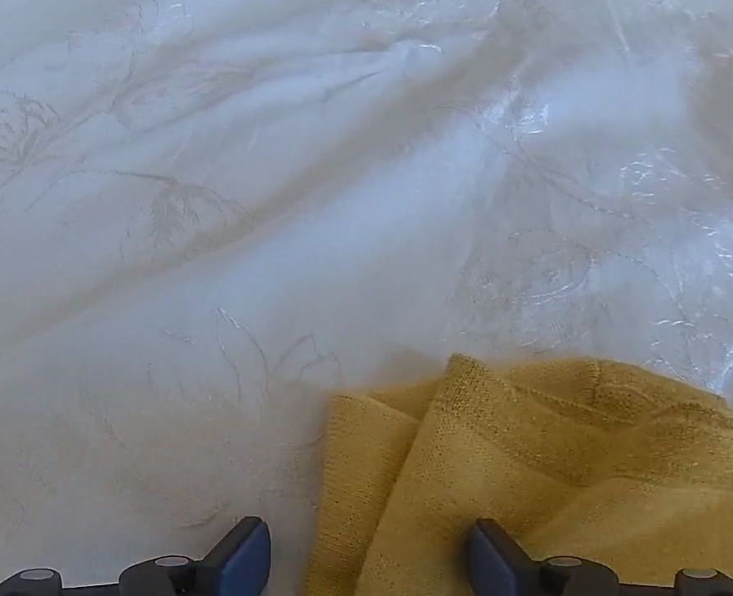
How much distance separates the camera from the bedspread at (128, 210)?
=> Approx. 20.8 cm
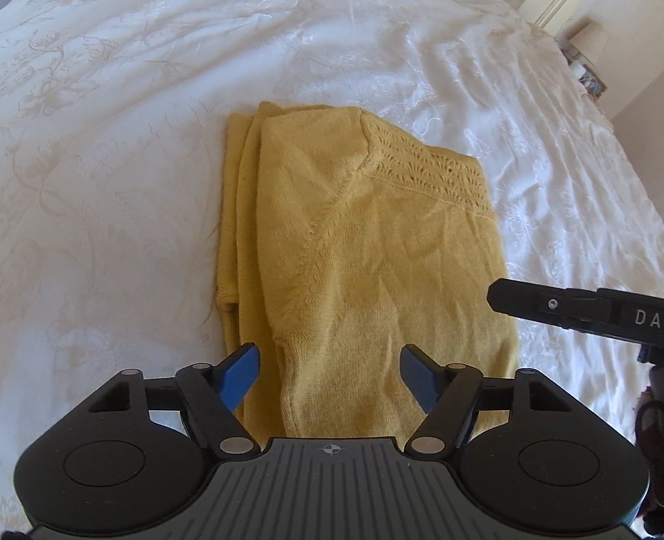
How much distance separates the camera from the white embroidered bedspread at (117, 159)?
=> Approx. 18.3 cm
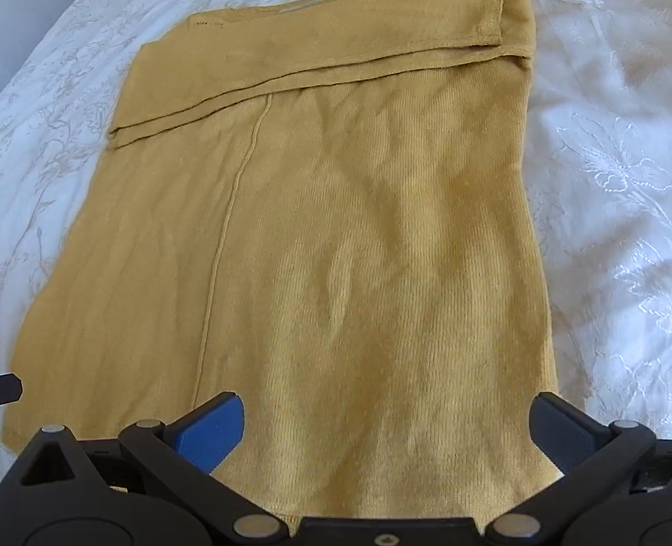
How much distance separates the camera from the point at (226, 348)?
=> Approx. 24.5 cm
